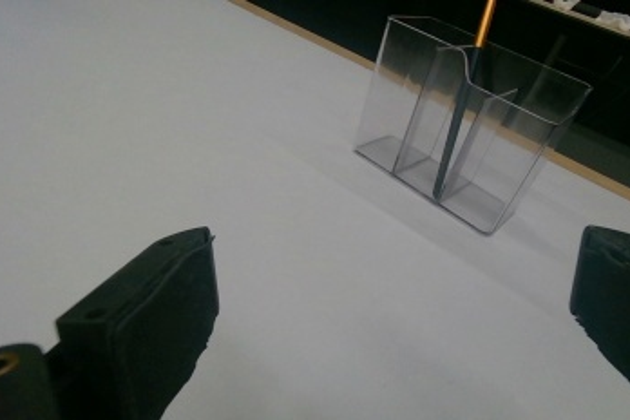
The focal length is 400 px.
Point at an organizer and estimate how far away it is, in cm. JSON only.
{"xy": [466, 116], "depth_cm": 24.7}
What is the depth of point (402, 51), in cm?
25.9
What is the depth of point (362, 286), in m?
0.207
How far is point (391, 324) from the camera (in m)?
0.192
